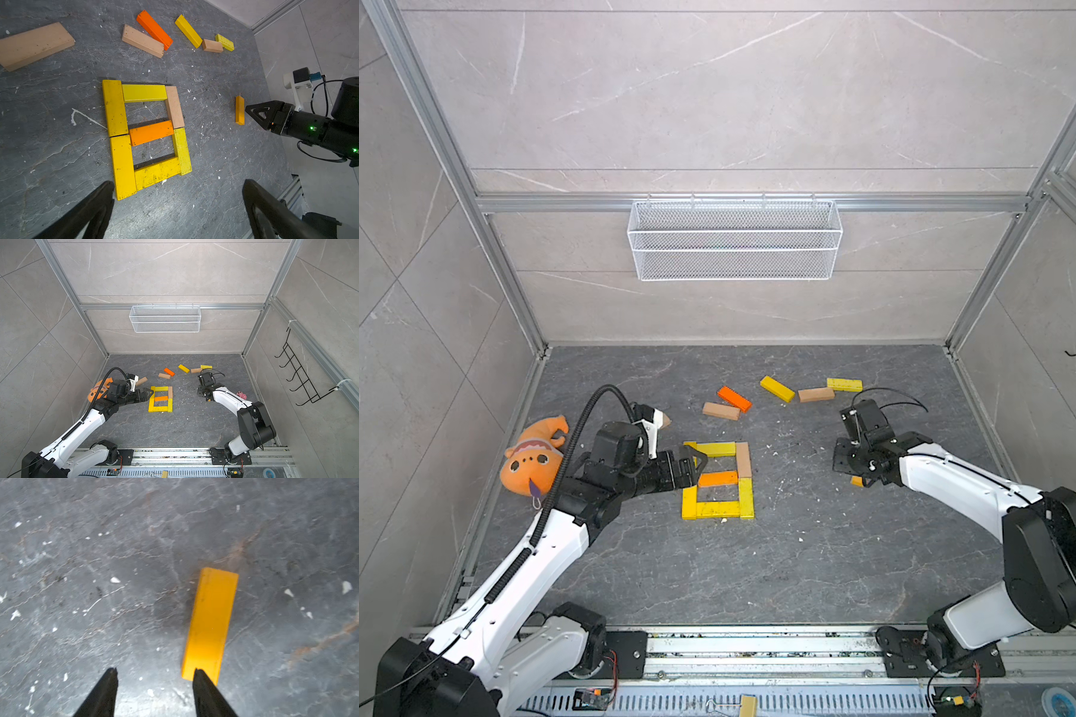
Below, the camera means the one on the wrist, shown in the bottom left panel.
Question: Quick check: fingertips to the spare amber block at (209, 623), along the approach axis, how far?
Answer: Around 4.9 centimeters forward.

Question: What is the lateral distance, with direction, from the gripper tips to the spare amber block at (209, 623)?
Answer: 4.4 centimeters to the right, more or less.

